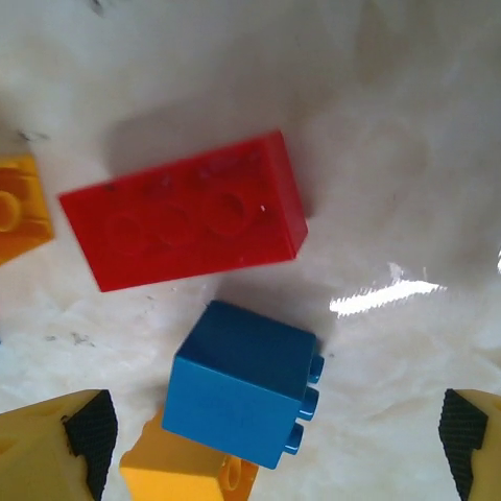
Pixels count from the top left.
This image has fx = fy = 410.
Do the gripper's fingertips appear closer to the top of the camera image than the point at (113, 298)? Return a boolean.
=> False.
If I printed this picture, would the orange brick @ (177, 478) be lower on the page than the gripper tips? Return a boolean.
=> True.
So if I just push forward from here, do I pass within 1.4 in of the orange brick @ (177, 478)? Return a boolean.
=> False
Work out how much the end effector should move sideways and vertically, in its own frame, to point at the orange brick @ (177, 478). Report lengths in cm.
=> Move the gripper 3.4 cm left and 5.7 cm down.
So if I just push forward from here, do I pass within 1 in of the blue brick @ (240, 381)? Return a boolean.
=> True
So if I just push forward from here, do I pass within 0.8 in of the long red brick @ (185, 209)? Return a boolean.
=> False
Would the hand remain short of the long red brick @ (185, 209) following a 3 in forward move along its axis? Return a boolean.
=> False
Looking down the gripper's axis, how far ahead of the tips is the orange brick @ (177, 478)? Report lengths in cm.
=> The orange brick @ (177, 478) is 2.4 cm ahead.
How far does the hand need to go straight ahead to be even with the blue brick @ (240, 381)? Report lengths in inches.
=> 0.7 in in the pointing direction.
